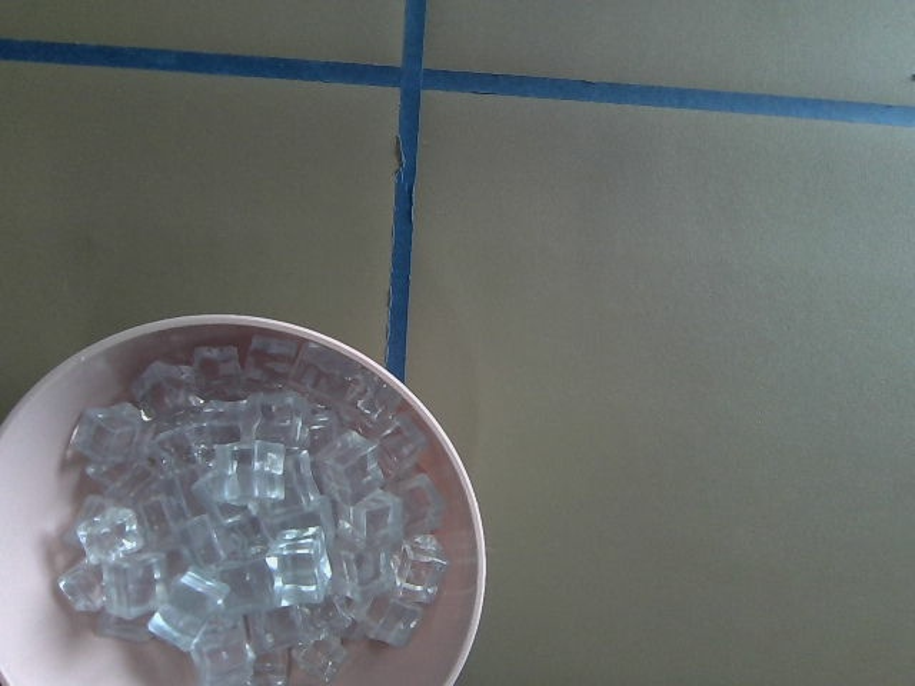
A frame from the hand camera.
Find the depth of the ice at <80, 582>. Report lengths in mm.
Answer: 296mm
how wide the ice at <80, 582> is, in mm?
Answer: 18mm
